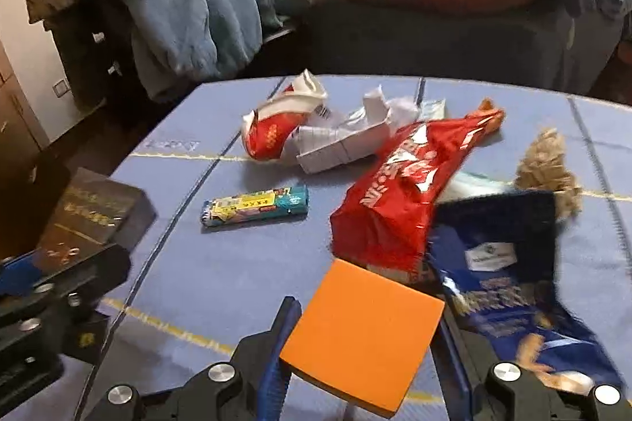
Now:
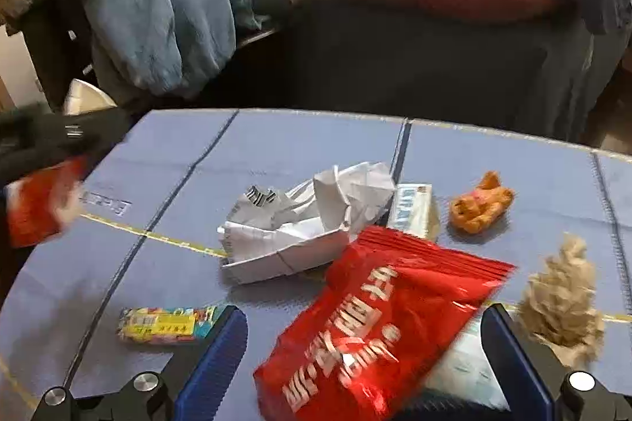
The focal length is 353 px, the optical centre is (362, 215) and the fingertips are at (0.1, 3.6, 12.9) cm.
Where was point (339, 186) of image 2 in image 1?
[382, 97]
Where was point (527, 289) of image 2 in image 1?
[519, 163]
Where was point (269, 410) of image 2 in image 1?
[343, 240]
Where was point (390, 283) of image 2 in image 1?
[427, 131]
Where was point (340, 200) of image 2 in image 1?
[383, 106]
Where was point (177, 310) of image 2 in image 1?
[258, 192]
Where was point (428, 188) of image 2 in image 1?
[443, 102]
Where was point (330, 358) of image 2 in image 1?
[394, 168]
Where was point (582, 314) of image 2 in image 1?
[559, 167]
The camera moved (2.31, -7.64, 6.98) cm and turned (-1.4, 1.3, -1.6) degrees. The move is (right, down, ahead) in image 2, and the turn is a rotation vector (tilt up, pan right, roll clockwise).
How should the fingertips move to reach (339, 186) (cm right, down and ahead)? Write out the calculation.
In image 1: (382, 97)
Lens distortion: too large to triangulate
Estimated depth ≈ 17.7 cm
Right of the camera = (x - centre x) · depth / focal length = (339 - 362) · 17.7 / 353 = -1.2 cm
Down from the camera = (y - centre y) · depth / focal length = (186 - 215) · 17.7 / 353 = -1.5 cm
From the fingertips = (right, down, depth) - fingertips = (-1.2, -1.5, 17.7) - (0.1, 3.6, 12.9) = (-1.3, -5.1, 4.8) cm
Would closing now pinch that exact spot? no
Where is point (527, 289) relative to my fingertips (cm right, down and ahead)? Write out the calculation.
In image 1: (519, 163)
Lens distortion: too large to triangulate
Estimated depth ≈ 16.2 cm
Right of the camera ≈ 8.4 cm
Down from the camera ≈ 3.7 cm
From the fingertips = (right, down, depth) - fingertips = (8.4, 3.7, 16.2) - (0.1, 3.6, 12.9) = (8.3, 0.1, 3.3) cm
Would closing now pinch that exact spot? no
